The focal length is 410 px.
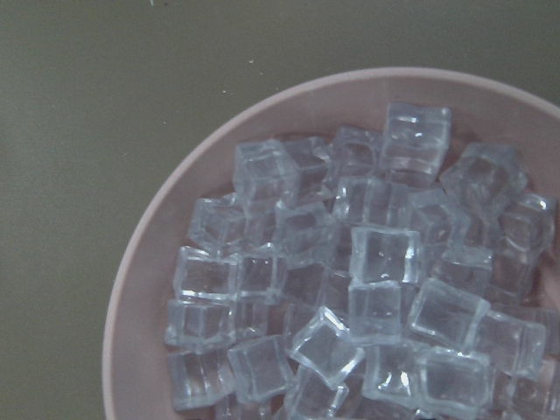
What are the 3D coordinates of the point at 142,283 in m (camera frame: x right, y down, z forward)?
(-0.053, 0.028, 0.157)

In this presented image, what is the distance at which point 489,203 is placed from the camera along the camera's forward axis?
16.5 centimetres

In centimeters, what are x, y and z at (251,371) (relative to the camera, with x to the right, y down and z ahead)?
(-1.2, 6.8, 17.4)

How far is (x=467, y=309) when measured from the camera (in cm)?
16.2

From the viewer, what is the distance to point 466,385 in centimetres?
16.1

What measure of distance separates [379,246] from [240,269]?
0.194 feet

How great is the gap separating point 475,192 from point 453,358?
67mm

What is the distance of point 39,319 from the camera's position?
25.8cm

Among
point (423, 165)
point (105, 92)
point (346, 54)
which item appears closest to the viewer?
point (423, 165)

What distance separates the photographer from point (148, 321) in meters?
0.162

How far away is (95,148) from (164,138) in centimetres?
4.8

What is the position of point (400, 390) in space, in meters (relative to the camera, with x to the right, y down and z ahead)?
(0.049, 0.074, 0.168)

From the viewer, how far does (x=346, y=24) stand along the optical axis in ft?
0.820

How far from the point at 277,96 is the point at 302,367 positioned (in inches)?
4.39

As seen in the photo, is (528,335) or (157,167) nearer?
(528,335)

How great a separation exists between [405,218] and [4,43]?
0.987 feet

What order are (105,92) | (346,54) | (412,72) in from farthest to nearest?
(105,92)
(346,54)
(412,72)

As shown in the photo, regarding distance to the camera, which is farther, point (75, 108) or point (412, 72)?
point (75, 108)

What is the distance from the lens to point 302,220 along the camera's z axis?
17.3 cm

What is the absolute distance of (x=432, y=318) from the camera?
0.164m

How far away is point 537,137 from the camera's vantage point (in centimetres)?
14.5

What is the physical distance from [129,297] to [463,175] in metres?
0.139

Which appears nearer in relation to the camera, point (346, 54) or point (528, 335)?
point (528, 335)
